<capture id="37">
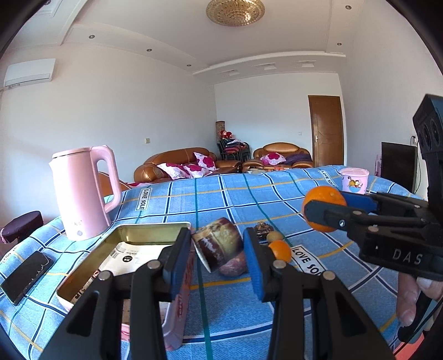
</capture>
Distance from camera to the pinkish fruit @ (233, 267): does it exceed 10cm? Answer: yes
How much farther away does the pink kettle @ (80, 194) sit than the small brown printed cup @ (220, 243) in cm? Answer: 18.7cm
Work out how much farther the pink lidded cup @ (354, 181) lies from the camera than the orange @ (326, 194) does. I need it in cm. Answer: 23.9cm
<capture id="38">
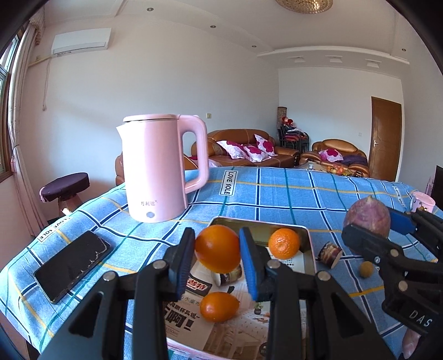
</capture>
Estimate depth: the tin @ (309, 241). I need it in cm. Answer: 19.3cm
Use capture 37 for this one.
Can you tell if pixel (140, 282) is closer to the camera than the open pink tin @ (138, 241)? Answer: yes
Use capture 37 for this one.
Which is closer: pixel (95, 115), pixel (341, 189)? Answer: pixel (341, 189)
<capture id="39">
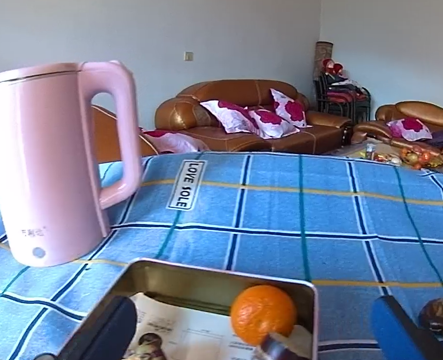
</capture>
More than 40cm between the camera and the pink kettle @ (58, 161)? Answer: no
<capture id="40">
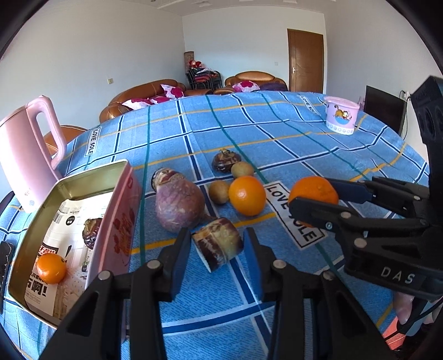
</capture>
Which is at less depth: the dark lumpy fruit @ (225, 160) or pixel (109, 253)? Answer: pixel (109, 253)
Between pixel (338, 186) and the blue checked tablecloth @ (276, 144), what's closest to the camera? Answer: pixel (338, 186)
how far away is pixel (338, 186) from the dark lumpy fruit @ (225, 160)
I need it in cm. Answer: 13.8cm
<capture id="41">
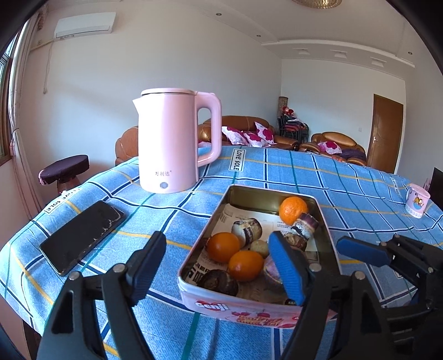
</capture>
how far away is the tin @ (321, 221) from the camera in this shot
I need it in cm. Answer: 19.6cm
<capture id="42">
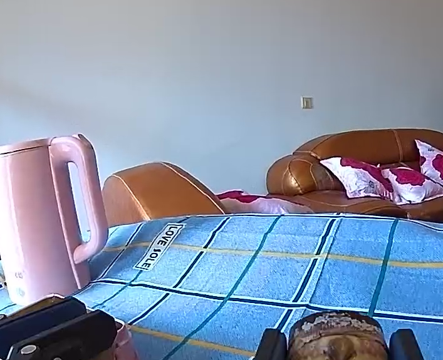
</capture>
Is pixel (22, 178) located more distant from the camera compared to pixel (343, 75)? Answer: no
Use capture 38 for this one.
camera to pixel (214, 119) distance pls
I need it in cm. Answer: 274.5cm
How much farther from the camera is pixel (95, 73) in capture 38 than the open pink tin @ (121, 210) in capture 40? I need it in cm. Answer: 114.1cm
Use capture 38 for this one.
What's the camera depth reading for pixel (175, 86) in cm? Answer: 210.8cm
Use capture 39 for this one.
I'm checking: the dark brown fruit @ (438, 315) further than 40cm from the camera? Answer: no
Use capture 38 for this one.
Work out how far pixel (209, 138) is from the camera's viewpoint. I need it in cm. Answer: 256.2cm
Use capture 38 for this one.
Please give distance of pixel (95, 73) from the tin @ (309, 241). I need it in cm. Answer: 245.3cm
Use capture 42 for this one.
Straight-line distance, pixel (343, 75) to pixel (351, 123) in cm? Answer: 41.3cm
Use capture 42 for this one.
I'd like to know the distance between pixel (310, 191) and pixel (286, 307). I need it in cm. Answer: 213.8cm
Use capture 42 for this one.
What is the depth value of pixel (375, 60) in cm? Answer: 308.8cm
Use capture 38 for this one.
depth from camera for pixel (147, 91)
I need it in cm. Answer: 187.0cm
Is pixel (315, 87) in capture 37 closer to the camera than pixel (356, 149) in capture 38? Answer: no
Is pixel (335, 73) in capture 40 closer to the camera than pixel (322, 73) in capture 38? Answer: yes
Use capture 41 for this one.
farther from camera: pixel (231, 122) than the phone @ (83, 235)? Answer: yes
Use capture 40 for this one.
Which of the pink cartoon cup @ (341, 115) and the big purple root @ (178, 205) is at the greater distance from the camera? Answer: the pink cartoon cup
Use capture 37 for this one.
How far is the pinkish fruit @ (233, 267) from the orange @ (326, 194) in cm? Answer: 13.1cm
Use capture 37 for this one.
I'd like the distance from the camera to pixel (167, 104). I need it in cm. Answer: 295.2cm
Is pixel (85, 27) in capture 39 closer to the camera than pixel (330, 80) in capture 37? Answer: yes
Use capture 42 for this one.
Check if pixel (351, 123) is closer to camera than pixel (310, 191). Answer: no
